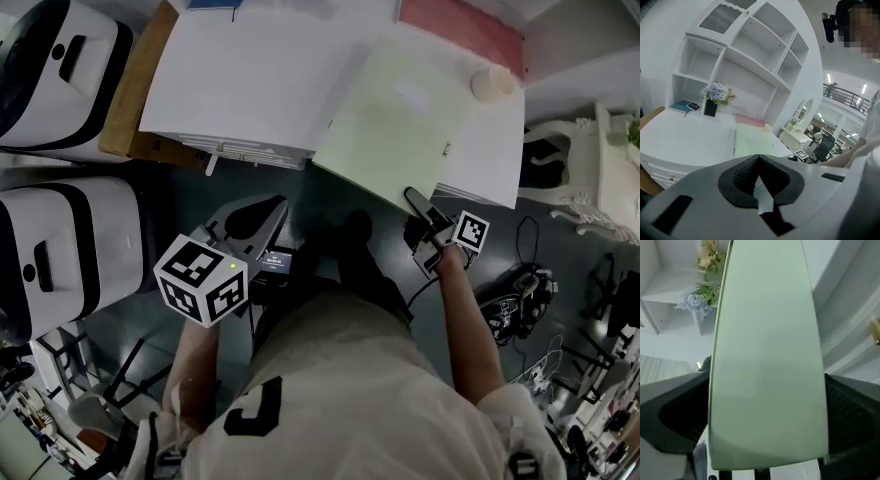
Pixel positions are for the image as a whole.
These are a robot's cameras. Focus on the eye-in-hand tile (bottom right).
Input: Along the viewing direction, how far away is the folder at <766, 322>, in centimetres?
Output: 8 cm
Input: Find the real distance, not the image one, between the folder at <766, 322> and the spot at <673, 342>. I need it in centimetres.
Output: 159 cm
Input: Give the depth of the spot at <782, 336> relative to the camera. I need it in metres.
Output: 0.08 m
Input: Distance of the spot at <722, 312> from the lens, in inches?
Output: 3 in
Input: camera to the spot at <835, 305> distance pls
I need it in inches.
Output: 4 in
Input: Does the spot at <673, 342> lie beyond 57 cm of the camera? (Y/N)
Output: Y
